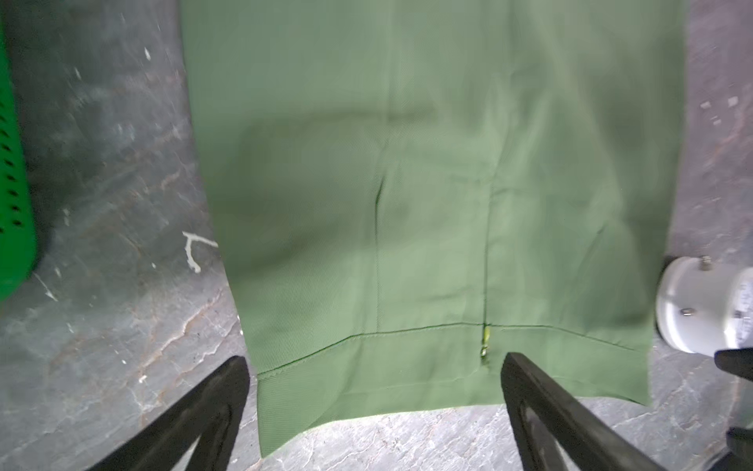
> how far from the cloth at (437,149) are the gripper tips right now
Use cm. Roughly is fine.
15cm
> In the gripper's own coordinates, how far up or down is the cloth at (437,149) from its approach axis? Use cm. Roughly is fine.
5cm up
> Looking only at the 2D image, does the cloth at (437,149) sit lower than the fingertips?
no
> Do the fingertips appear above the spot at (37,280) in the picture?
no
